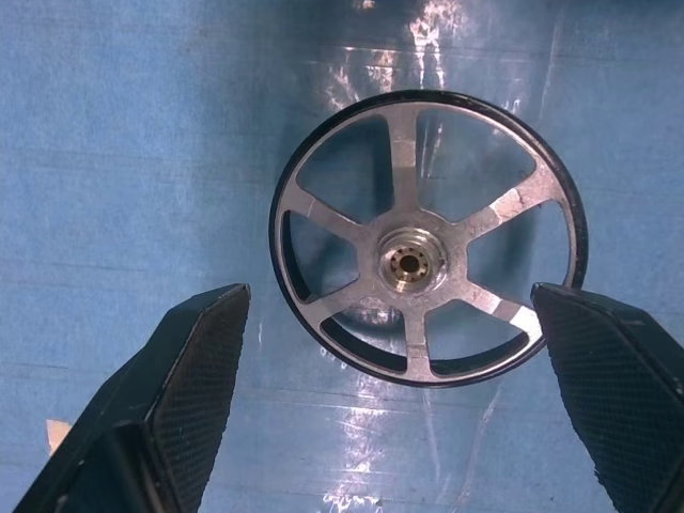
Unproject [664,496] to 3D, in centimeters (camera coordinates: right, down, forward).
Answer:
(4.7, 3.5, 6.2)

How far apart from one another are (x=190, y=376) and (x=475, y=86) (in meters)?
0.110

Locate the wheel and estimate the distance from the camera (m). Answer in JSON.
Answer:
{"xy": [428, 268], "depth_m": 0.114}

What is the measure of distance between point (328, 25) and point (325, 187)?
0.047 meters

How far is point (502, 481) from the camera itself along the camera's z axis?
168 mm

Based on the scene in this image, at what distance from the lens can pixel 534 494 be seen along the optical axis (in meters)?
0.169

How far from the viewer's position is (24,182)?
0.137m

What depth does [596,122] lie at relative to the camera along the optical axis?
0.125m

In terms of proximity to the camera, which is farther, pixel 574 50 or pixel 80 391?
pixel 80 391

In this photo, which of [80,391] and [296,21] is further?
[80,391]

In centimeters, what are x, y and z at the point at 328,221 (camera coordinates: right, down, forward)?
(-0.5, -1.1, 11.6)

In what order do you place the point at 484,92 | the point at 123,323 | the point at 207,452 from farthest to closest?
the point at 123,323, the point at 484,92, the point at 207,452

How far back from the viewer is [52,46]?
12.5 cm

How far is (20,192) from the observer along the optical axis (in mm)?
138

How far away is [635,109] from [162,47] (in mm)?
142

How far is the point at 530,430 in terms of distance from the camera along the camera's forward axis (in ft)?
0.525

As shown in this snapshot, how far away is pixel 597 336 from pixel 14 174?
0.172 meters

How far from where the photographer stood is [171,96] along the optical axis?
0.424 feet
